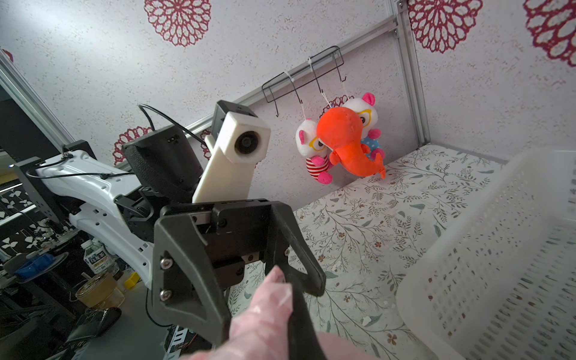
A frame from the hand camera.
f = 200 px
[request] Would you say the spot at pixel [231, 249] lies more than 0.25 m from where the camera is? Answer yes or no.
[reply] No
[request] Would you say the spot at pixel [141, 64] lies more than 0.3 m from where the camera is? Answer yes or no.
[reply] Yes
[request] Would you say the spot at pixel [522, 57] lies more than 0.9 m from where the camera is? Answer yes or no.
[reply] No
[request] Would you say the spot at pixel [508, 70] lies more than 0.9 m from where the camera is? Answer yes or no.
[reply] No
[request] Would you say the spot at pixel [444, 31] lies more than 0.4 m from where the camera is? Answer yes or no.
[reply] Yes
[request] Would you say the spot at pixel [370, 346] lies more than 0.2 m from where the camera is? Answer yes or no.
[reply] Yes
